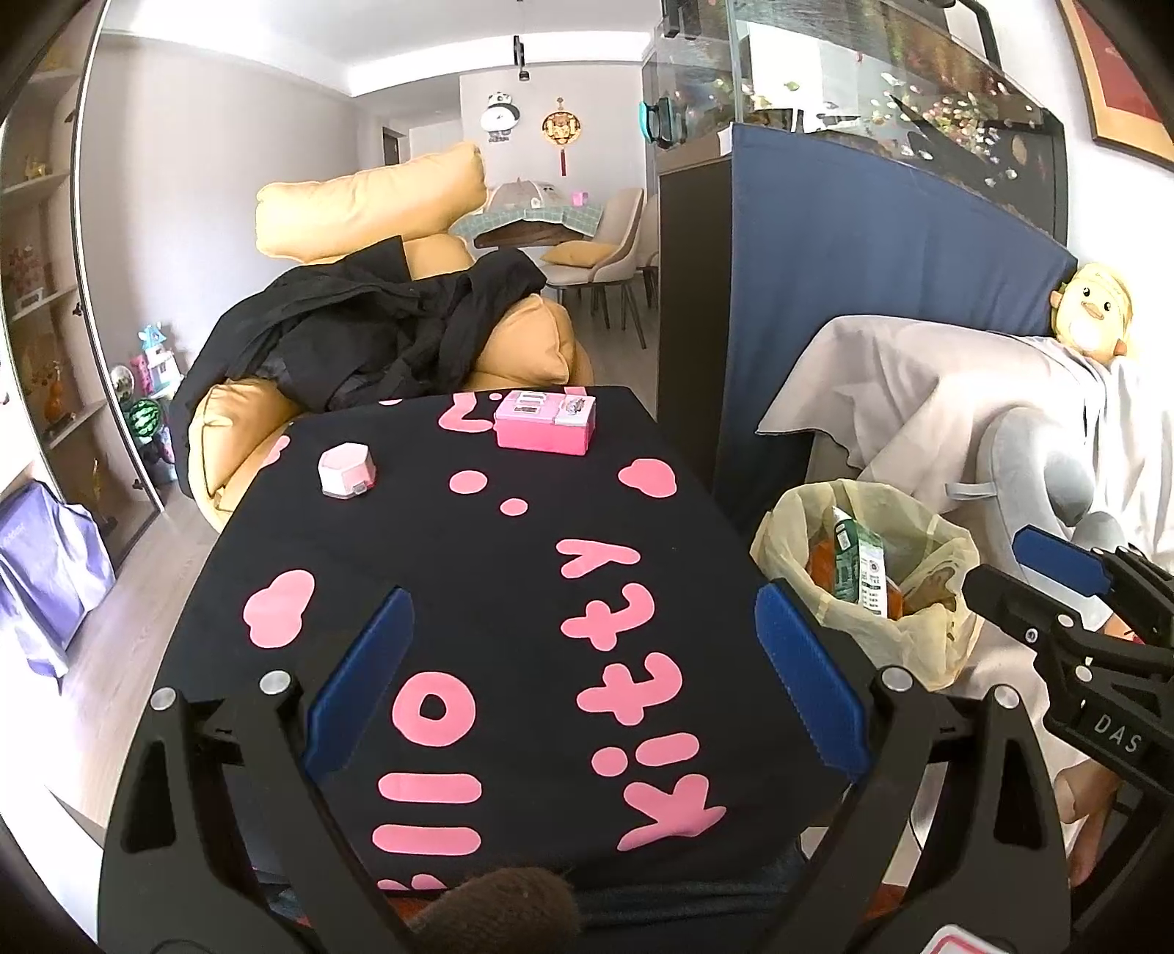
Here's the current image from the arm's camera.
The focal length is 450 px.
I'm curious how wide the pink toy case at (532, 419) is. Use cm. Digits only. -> 7.0
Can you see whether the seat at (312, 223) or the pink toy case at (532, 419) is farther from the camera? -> seat
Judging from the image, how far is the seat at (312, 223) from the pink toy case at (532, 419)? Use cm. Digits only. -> 92.4
